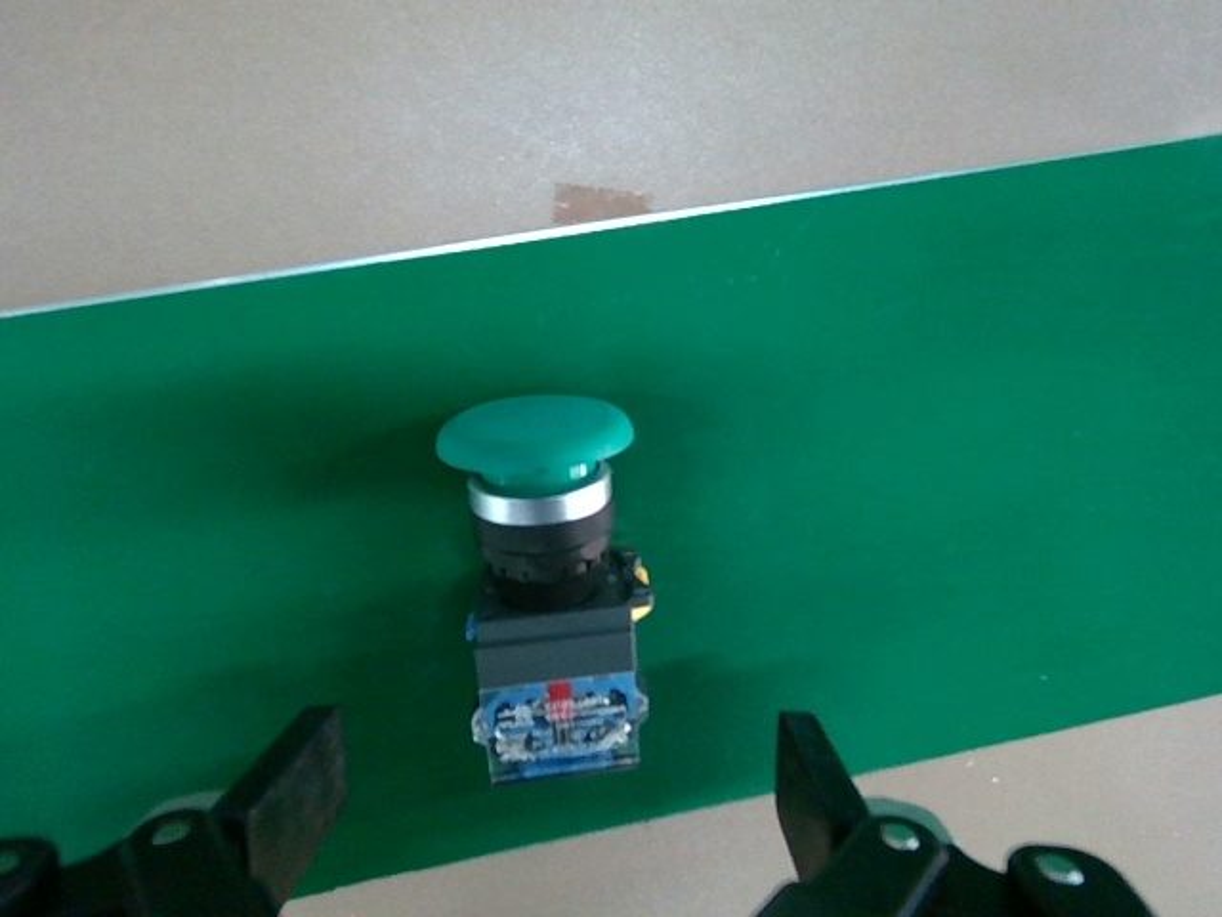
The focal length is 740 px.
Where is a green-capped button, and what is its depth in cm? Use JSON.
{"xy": [537, 444], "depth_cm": 14.7}
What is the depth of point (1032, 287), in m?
0.17
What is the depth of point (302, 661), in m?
0.17
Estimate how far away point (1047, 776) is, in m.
0.29
